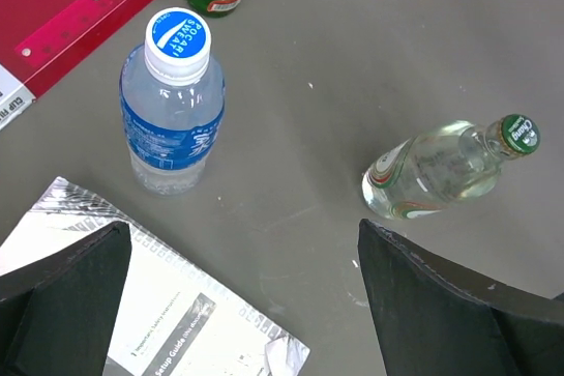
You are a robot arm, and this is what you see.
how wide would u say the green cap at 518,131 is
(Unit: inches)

I'd estimate 1.0 in.

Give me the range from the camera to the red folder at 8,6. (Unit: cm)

Roughly 37.7 cm.

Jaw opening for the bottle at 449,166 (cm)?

That'd be about 5.6 cm.

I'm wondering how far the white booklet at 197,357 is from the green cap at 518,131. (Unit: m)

Roughly 0.282 m.

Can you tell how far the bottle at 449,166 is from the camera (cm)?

28.5 cm.

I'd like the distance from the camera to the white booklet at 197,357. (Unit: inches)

Somewhere near 12.9 in.

